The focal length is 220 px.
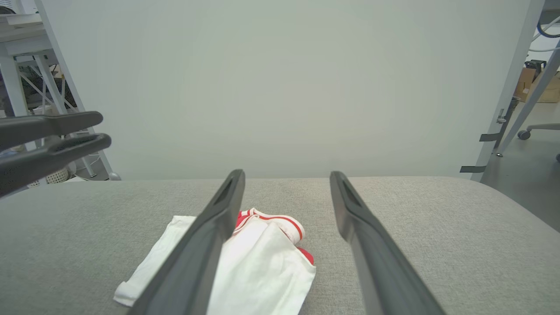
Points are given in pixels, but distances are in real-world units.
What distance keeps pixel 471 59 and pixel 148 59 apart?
0.730m

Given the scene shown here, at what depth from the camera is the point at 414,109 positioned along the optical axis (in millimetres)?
482

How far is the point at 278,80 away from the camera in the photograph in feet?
1.651

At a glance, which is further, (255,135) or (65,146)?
(255,135)

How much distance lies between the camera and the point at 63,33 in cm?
54.0

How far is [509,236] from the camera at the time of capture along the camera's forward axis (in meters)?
0.257

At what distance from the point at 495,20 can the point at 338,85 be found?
0.315 m

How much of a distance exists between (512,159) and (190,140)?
167.9cm

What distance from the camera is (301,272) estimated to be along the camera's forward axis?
0.573ft

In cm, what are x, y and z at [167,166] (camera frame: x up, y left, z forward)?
(-3.0, 34.7, 67.5)

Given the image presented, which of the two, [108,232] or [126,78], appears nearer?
[108,232]

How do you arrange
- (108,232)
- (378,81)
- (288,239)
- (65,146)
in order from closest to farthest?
(65,146)
(288,239)
(108,232)
(378,81)

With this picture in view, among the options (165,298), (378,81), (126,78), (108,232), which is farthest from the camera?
(126,78)

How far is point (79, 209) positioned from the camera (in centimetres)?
35.0

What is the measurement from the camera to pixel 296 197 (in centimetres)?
34.8

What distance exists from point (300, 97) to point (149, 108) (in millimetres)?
420

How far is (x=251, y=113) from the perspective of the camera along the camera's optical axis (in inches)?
21.71

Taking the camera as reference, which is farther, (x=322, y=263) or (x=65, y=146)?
(x=322, y=263)

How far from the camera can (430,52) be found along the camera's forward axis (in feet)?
1.416

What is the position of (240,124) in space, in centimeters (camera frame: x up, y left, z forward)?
(8.3, 10.0, 57.0)

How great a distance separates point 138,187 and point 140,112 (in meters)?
0.295

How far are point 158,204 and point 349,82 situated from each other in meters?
0.449

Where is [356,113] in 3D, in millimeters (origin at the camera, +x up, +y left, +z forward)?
(101, -184, 507)
